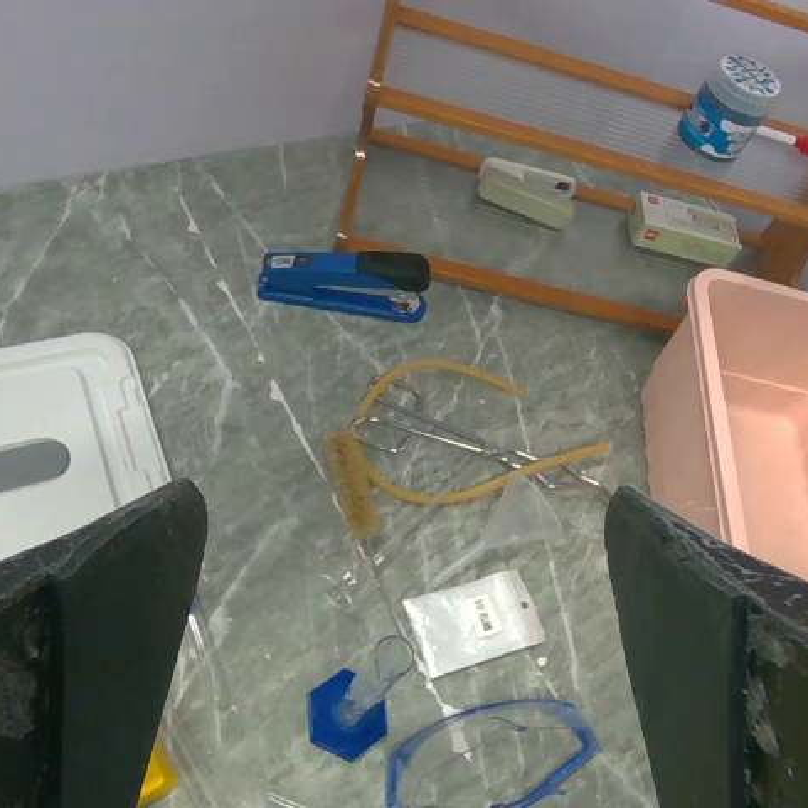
The fingertips would draw even with the white packet at x=477, y=618 after a forward move of 5.5 inches.
The lateral shift required before the jaws line up with the brush is 2.4 inches to the left.
Lining my fingers up with the white packet at x=477, y=618 takes a sideways move of 1.5 inches to the right.
Relative to the camera, the brush sits at a depth of 22.0 inches.
